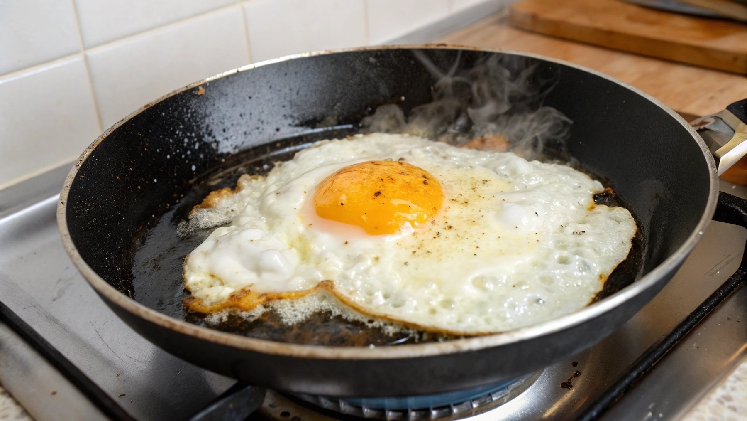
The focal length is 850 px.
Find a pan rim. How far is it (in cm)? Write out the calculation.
Position in the image: (388, 349)
Opposite edges: (74, 264), (702, 232)
Size in the image = √((702 − 74)² + (264 − 232)²) = 629 px
Physical size ≈ 20.5 cm
Distance = focal length × physical size ÷ size in the image = 850 × 20.5 ÷ 629 = 27.7 cm
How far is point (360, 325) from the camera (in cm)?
35.0
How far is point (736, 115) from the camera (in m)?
0.382
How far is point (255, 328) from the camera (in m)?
0.351
